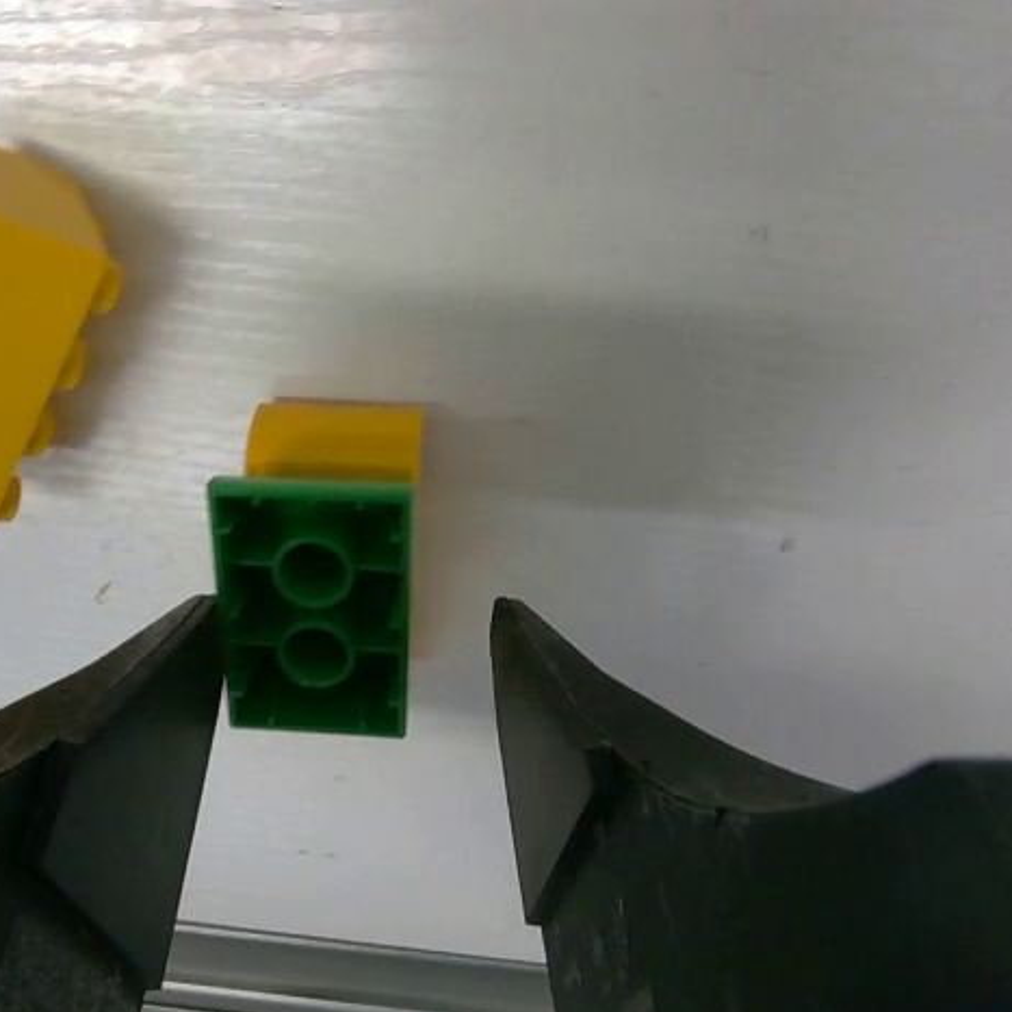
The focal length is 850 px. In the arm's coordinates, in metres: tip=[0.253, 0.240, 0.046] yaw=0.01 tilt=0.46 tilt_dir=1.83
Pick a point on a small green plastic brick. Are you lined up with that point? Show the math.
Small green plastic brick: at (313, 555)
Going straight down, the gripper lands at: (353, 621)
Error right in the picture ≈ -0.006 m
Error up in the picture ≈ 0.014 m
Picture right, in the arm's axes = (cos(yaw), sin(yaw)) = (cos(0.01), sin(0.01)) = (1.000, 0.010)
Picture up, in the arm's axes = (-sin(yaw), cos(yaw)) = (-0.010, 1.000)
Move = error right × picture right + error up × picture up = -0.006 × (1.000, 0.010) + 0.014 × (-0.010, 1.000) = (-0.006, 0.014) m
New position = tip + move = (0.253, 0.240) + (-0.006, 0.014) = (0.247, 0.254) m
Length of the move = √((-0.006)² + 0.014²) = 0.015 m
Lined up (within 0.02 m)? 0.015 < 0.02, so yes
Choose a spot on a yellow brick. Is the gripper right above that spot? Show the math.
Yellow brick: at (18, 267)
Going straight down, the gripper lands at: (353, 621)
Error right in the picture ≈ -0.049 m
Error up in the picture ≈ 0.060 m
Picture right, in the arm's axes = (cos(yaw), sin(yaw)) = (cos(0.01), sin(0.01)) = (1.000, 0.010)
Picture up, in the arm's axes = (-sin(yaw), cos(yaw)) = (-0.010, 1.000)
Move = error right × picture right + error up × picture up = -0.049 × (1.000, 0.010) + 0.060 × (-0.010, 1.000) = (-0.050, 0.060) m
New position = tip + move = (0.253, 0.240) + (-0.050, 0.060) = (0.203, 0.300) m
Length of the move = √((-0.050)² + 0.060²) = 0.078 m
Lined up (within 0.02 m)? 0.078 ≥ 0.02, so no
